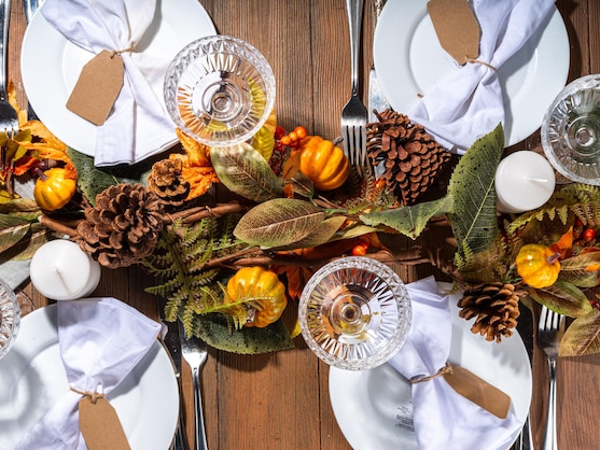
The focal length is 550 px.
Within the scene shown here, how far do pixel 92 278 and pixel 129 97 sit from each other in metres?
0.23

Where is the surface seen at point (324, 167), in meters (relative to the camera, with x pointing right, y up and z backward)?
(0.03, 0.07, -0.68)

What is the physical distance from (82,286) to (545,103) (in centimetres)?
63

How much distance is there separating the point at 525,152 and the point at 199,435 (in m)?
0.56

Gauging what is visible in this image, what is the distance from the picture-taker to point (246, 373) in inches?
29.8

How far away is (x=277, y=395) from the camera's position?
2.50ft

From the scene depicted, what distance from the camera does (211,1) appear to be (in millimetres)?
752

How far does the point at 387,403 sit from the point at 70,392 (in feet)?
1.35

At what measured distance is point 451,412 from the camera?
71cm

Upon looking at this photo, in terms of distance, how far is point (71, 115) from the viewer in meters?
0.69

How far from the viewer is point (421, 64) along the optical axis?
72 cm

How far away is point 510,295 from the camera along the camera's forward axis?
2.01ft

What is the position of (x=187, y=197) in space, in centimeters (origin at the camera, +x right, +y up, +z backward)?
(-14, 3, -68)

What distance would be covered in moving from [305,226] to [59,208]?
32cm

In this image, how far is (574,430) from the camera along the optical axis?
2.60 feet

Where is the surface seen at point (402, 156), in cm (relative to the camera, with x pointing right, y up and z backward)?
(12, 8, -65)

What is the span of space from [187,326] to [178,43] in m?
0.36

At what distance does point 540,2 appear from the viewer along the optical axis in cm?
69
